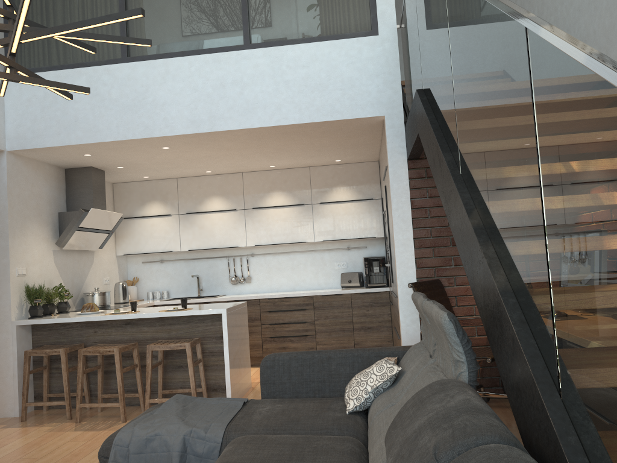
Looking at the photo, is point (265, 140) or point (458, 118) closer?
point (458, 118)

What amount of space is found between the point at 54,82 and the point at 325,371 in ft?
6.88

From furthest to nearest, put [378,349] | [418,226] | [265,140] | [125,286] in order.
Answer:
[125,286] → [265,140] → [418,226] → [378,349]

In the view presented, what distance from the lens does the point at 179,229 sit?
6.84m

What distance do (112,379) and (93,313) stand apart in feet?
2.12

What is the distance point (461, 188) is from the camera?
2.26 m

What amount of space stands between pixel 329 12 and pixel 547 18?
1.80 m

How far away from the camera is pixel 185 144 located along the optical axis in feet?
16.8

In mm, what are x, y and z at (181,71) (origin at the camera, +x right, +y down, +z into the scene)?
(-1136, -1425, 4761)

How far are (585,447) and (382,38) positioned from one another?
4.02m

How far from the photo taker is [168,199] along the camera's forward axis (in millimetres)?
6873

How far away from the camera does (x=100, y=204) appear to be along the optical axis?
595cm

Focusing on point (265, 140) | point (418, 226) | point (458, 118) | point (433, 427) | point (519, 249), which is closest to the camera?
point (433, 427)

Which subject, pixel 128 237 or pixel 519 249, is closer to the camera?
pixel 519 249

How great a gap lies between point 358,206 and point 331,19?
2502 mm

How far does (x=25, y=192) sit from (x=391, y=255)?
3.57 metres

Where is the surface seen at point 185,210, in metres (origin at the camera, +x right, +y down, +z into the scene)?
(-1.58, -0.27, 6.84)

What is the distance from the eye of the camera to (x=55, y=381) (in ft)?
16.3

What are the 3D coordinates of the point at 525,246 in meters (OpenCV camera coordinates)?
(0.61, 0.04, 1.50)

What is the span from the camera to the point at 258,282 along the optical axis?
7012 mm

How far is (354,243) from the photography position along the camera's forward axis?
6.91 m

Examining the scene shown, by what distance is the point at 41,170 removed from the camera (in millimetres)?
5429

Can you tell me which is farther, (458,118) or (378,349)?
(378,349)
